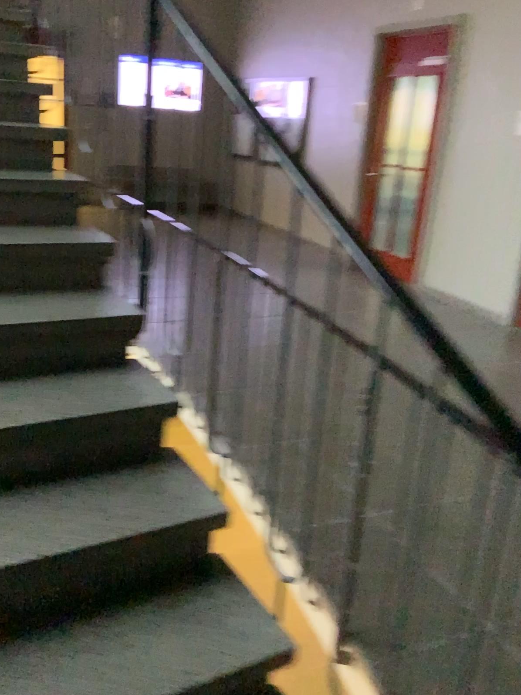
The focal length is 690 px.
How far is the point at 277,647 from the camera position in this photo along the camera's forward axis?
147 cm

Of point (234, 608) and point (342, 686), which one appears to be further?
point (342, 686)

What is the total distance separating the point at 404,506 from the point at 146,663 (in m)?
1.69

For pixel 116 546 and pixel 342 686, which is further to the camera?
pixel 342 686

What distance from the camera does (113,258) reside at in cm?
231

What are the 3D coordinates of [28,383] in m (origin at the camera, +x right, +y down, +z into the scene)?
(-0.63, 0.10, 1.88)

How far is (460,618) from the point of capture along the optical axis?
222 centimetres

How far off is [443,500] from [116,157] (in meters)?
1.87

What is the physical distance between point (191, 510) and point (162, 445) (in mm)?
388

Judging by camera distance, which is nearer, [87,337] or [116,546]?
[116,546]

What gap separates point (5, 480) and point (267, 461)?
5.40 feet

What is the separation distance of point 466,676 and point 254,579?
796mm

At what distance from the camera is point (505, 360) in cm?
456

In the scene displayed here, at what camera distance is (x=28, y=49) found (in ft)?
9.71

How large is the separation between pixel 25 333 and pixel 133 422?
1.35 feet

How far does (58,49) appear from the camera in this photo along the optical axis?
2917 mm

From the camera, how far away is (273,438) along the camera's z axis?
10.5ft

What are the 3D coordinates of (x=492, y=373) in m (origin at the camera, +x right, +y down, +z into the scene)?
(1.47, 0.16, 4.44)

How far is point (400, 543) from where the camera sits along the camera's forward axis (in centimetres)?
264

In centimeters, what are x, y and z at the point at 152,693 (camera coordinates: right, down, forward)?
(-20, 65, 132)

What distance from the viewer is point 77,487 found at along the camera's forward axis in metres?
1.71
